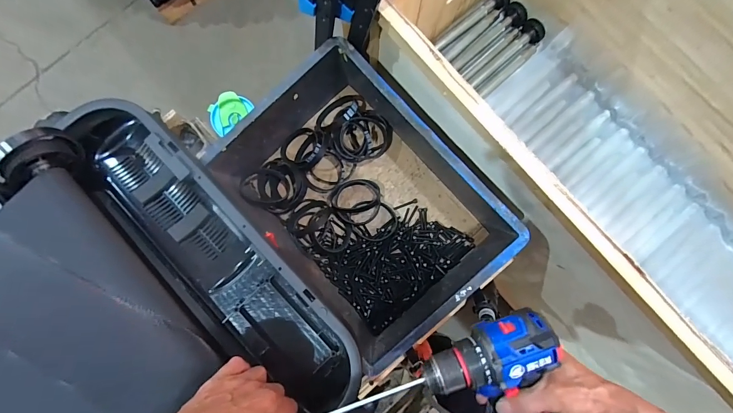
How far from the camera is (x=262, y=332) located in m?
0.421

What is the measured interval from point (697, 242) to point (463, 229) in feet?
2.379

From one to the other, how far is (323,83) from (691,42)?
0.834 m

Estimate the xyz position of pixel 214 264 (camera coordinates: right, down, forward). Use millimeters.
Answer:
(-194, 74, 441)

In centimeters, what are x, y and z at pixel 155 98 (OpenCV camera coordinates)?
(-89.1, -45.8, 145.5)

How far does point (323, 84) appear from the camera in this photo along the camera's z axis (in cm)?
69.2

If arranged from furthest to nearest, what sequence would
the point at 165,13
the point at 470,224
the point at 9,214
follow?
1. the point at 165,13
2. the point at 470,224
3. the point at 9,214

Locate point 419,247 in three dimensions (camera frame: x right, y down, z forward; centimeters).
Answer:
(10.8, 8.4, 70.4)

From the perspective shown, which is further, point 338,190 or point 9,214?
point 338,190

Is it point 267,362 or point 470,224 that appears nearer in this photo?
point 267,362

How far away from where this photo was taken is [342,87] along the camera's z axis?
0.742m

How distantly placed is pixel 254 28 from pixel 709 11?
139.9 centimetres

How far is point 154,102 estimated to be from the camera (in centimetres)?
145.0

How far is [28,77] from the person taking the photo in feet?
4.570

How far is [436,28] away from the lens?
943mm

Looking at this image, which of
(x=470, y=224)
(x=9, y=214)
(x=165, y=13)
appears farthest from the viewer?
(x=165, y=13)

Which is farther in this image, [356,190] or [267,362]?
[356,190]

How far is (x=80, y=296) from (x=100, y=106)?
0.745ft

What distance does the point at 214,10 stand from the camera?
1401 mm

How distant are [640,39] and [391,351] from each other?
947 mm

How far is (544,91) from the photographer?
0.986 metres

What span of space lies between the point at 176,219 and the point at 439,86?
0.416 metres

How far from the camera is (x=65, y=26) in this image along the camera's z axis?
141.4 centimetres
